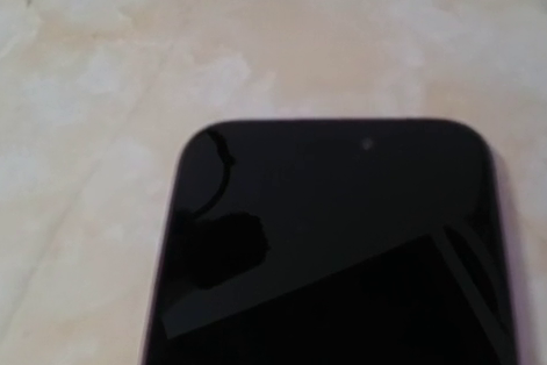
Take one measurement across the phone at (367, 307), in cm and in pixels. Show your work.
True size ≈ 6.7 cm
Edges: (152, 307), (510, 307)
Size in the image = 510 - 152 = 358 px
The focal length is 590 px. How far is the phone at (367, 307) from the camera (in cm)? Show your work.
Depth = focal length * true size / size in the image = 590 * 6.7 / 358 = 11.0 cm
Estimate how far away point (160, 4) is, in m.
0.18
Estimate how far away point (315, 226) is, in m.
0.12
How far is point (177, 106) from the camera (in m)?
0.15
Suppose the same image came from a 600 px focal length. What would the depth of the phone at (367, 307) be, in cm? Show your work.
Depth = focal length * true size / size in the image = 600 * 6.7 / 358 = 11.2 cm
